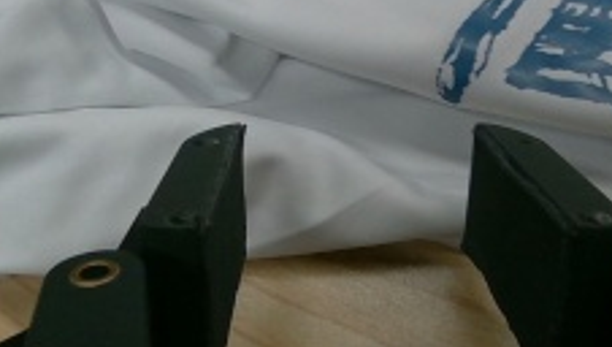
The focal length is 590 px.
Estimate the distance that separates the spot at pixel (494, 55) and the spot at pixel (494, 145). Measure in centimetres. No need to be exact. 3
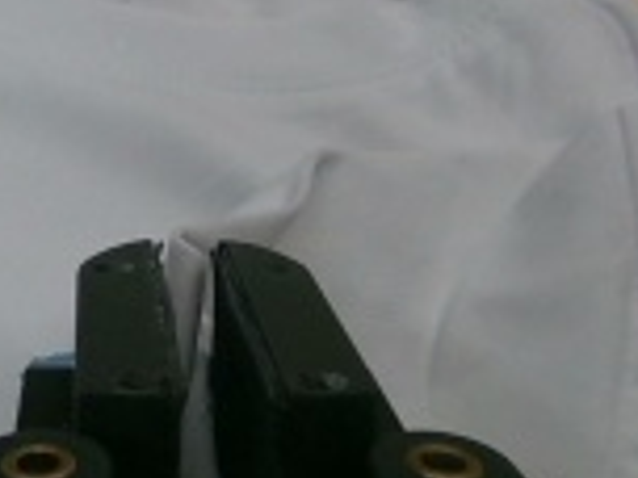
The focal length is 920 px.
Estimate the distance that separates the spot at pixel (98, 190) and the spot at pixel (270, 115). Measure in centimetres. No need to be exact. 3
